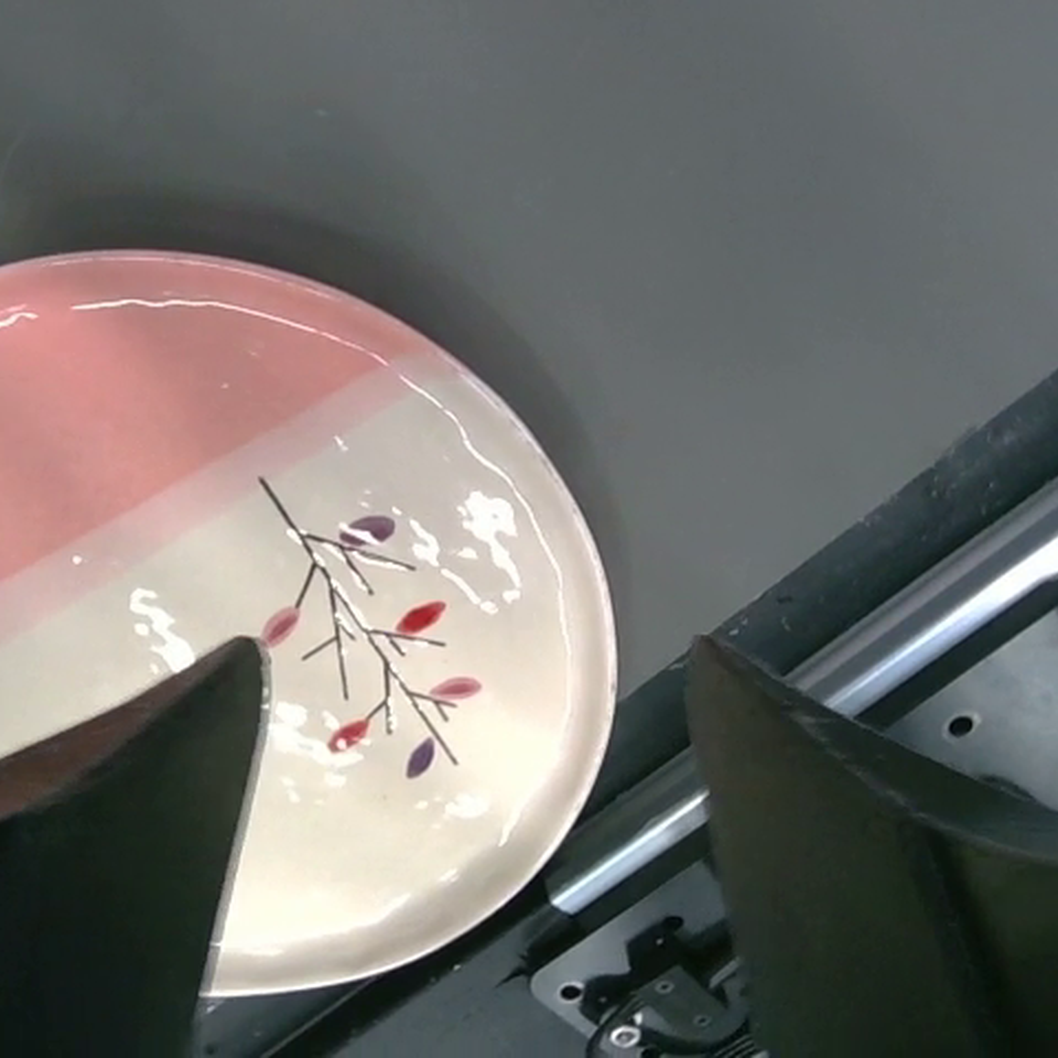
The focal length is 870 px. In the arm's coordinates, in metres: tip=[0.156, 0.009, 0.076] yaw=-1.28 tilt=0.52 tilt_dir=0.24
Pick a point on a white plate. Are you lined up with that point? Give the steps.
White plate: at (84, 468)
Going straight down, the gripper lands at: (473, 524)
Gap right in the image ≈ -0.091 m
Gap up in the image ≈ 0.015 m
Image right, in the arm's axes = (cos(yaw), sin(yaw)) = (cos(-1.28), sin(-1.28)) = (0.287, -0.958)
Image up, in the arm's axes = (-sin(yaw), cos(yaw)) = (0.958, 0.287)
Move = gap right * image right + gap up * image up = -0.091 * (0.287, -0.958) + 0.015 * (0.958, 0.287) = (-0.012, 0.091) m
Target = tip + move = (0.156, 0.009) + (-0.012, 0.091) = (0.144, 0.100) m
Length of the move = sqrt((-0.012)^2 + 0.091^2) = 0.092 m
Lined up (within 0.02 m)? 0.092 >= 0.02, so no
